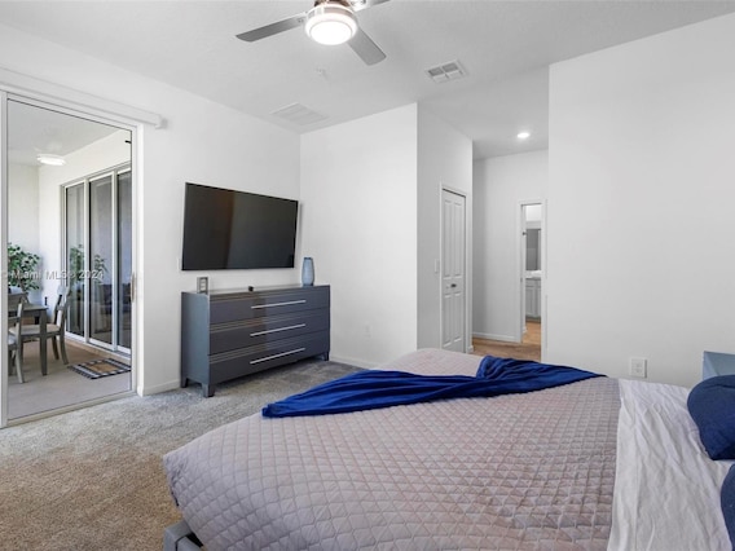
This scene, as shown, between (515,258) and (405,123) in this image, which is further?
(515,258)

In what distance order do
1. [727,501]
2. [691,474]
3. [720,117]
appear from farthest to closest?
[720,117]
[691,474]
[727,501]

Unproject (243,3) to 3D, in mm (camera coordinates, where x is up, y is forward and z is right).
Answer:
(1718, 2492, -782)

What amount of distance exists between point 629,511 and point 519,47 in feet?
10.3

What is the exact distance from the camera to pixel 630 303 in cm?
307

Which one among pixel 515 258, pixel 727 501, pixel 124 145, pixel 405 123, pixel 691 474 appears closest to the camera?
pixel 727 501

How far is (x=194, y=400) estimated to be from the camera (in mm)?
3398

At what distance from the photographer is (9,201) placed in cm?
283

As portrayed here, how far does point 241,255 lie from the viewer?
4276 mm

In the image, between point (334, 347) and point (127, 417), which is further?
point (334, 347)

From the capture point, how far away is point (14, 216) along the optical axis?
2864 millimetres

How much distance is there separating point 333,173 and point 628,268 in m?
3.12

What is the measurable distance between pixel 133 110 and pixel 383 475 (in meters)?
3.53

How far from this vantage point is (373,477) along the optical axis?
3.70ft

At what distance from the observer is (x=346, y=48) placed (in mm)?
3044

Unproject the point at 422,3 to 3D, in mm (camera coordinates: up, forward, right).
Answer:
(1721, 2541, 344)

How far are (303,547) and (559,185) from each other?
10.6 ft

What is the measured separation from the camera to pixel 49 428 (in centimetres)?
275

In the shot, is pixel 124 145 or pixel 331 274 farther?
pixel 331 274

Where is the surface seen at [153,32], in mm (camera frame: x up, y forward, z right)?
(1722, 2777, -1522)

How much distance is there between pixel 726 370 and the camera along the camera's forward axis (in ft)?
7.46

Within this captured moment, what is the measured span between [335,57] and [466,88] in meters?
1.32

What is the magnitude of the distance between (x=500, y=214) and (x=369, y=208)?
2.77 meters
